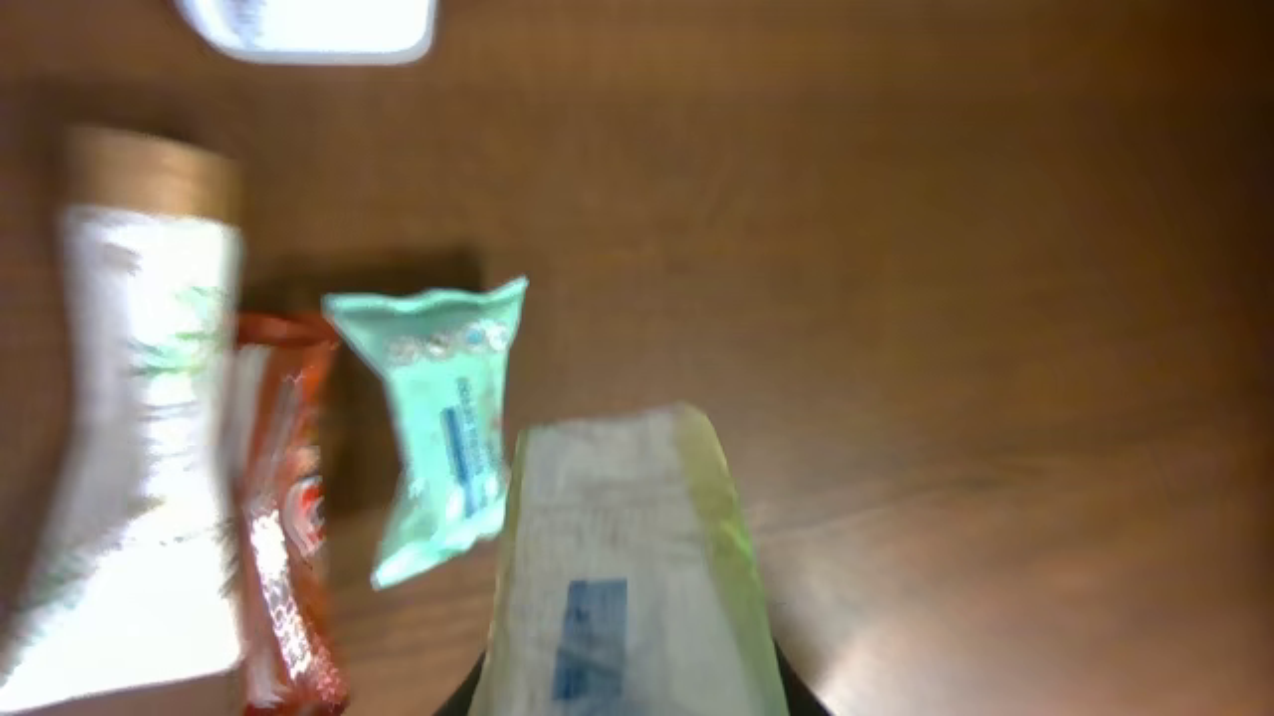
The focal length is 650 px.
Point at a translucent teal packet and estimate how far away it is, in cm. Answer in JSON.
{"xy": [430, 337], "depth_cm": 27.2}
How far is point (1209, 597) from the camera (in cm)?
56.1
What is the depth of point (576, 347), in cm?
34.3
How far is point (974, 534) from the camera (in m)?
0.453
